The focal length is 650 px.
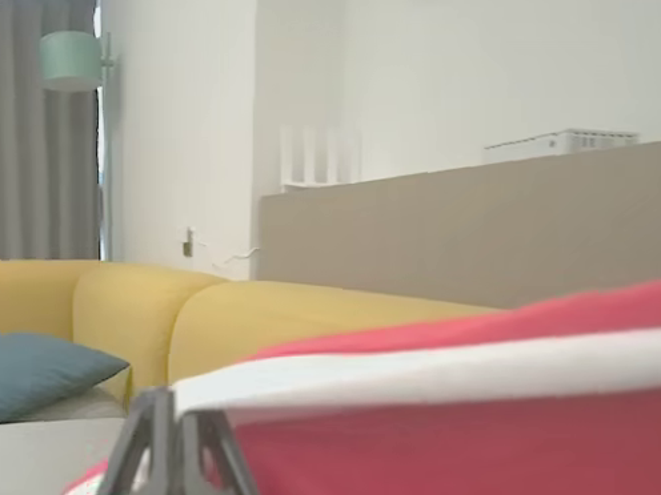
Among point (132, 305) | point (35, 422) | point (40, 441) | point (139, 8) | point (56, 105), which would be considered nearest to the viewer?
point (40, 441)

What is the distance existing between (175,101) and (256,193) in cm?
75.5

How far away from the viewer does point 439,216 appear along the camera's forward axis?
3.983ft

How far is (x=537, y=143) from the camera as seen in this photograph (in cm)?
110.9

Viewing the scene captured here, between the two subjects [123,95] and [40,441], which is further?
[123,95]

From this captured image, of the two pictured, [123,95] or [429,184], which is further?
[123,95]

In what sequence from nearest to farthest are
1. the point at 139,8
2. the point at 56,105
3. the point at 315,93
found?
the point at 315,93
the point at 139,8
the point at 56,105

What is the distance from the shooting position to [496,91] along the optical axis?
1497mm

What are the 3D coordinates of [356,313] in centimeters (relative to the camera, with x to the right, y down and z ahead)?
(3.5, 9.4, 95.9)

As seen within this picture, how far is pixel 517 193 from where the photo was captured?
107.2cm

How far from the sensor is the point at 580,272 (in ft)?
3.196

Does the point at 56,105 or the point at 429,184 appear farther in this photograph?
the point at 56,105

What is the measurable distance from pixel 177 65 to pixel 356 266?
1.312 metres

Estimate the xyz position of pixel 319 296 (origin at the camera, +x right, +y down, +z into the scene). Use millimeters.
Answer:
(-19, 80, 1102)

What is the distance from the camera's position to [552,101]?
137.8 centimetres

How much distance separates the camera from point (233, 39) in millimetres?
1946

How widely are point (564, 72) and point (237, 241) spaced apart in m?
0.914

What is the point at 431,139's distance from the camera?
1665 mm

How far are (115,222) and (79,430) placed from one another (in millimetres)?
2096

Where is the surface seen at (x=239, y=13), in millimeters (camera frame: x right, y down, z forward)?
(-261, -650, 1917)

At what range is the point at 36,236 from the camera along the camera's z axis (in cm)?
334.1

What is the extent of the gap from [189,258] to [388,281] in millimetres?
1101

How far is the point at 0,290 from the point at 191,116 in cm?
102.8
